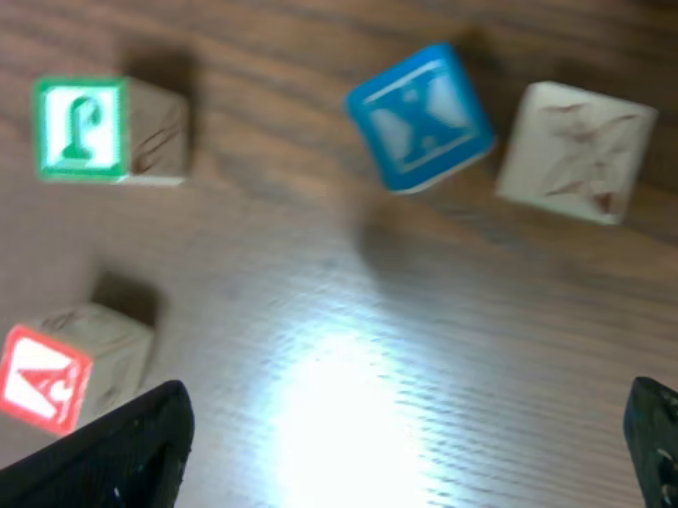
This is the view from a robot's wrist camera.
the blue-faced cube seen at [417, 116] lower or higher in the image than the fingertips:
higher
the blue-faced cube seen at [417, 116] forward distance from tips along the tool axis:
5.2 centimetres
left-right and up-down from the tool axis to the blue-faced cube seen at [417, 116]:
right: 0.4 centimetres, up: 5.4 centimetres
